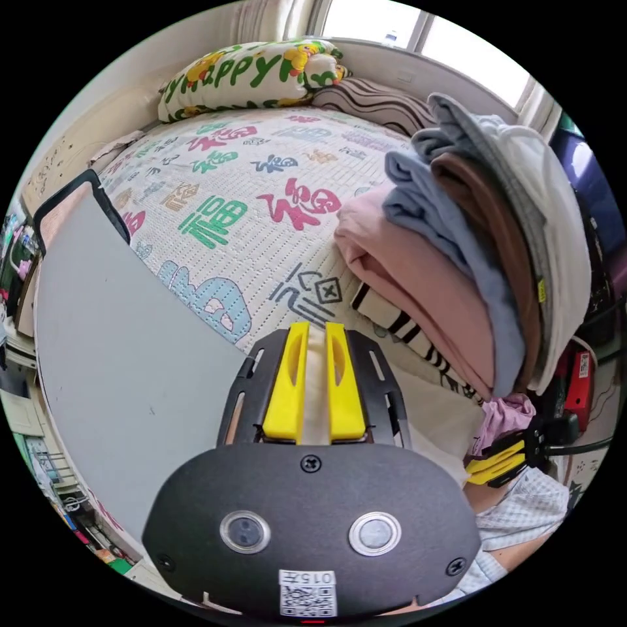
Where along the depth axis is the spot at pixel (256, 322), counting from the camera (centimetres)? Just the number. 19.4
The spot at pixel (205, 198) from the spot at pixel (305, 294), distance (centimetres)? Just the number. 26.6
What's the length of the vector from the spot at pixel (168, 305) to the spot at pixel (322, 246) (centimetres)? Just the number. 21.0
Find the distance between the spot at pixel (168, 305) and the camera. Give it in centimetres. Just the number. 17.4
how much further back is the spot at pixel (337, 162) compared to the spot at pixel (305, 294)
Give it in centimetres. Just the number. 10.3
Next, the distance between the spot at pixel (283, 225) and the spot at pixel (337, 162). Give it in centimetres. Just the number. 24.2
